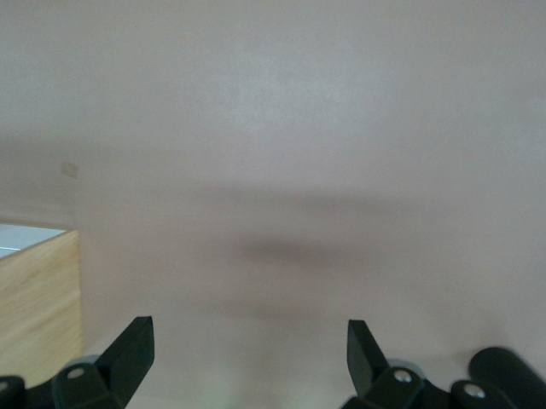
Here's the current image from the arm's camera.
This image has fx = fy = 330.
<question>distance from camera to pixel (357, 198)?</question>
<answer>I'd say 54.8 cm.</answer>
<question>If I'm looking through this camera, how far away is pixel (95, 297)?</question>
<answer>Depth: 61.3 cm.</answer>
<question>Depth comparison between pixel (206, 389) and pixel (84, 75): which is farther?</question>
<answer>Farther: pixel (206, 389)</answer>
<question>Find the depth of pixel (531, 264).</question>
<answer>Looks like 55.6 cm.</answer>
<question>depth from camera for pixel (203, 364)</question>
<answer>I'd say 63.1 cm.</answer>
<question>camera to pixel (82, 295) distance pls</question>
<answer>About 61.3 cm.</answer>
